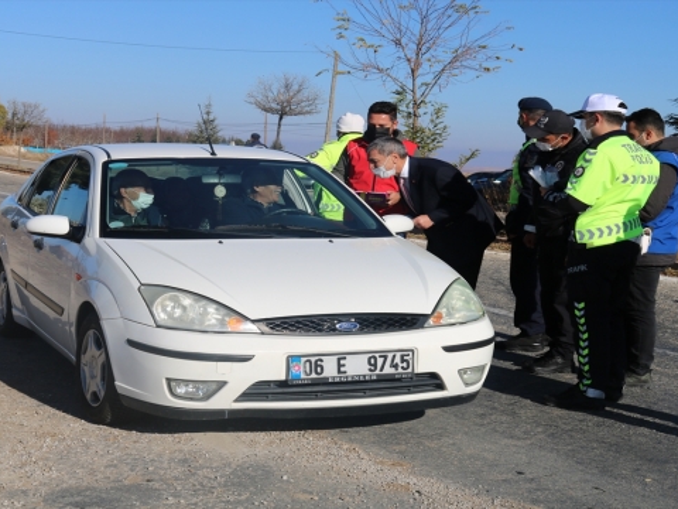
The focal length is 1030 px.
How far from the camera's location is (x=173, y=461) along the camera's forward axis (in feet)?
14.7

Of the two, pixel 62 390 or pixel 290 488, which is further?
pixel 62 390

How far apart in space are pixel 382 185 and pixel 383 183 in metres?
0.02

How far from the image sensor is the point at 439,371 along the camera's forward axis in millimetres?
4741

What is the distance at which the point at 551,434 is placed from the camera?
5.17m

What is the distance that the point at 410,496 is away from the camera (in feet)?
13.4

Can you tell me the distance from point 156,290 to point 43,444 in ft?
2.98

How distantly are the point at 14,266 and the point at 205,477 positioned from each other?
308cm

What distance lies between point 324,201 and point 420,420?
4.97 ft

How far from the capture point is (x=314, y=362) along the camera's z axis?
14.6 ft

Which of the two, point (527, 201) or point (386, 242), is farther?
point (527, 201)

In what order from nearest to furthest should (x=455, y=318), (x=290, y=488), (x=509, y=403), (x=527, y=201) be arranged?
(x=290, y=488) < (x=455, y=318) < (x=509, y=403) < (x=527, y=201)

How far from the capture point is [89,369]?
5031 millimetres

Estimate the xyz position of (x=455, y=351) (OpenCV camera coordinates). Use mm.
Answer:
(540, 449, 4790)

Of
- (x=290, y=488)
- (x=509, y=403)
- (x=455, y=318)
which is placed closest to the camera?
(x=290, y=488)

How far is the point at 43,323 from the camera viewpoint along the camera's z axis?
602 centimetres

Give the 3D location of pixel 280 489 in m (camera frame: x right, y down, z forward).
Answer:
(-0.24, 0.95, 4.14)

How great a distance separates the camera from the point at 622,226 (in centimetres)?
553

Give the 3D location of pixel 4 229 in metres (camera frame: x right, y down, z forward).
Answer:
(-2.35, -0.17, 7.16)

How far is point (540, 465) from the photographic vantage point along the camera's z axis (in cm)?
461

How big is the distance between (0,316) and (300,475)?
12.2 feet

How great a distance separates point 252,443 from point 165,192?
5.24 ft

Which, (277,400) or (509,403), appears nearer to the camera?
(277,400)
